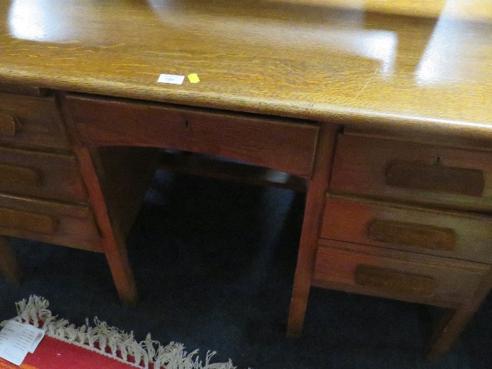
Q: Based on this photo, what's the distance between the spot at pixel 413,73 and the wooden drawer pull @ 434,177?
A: It's about 20 cm.
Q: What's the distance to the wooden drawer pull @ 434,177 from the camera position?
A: Approximately 123 cm.
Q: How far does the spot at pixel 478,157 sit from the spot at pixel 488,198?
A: It's about 11 cm.
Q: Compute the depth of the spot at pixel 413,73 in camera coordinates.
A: Roughly 122 cm.
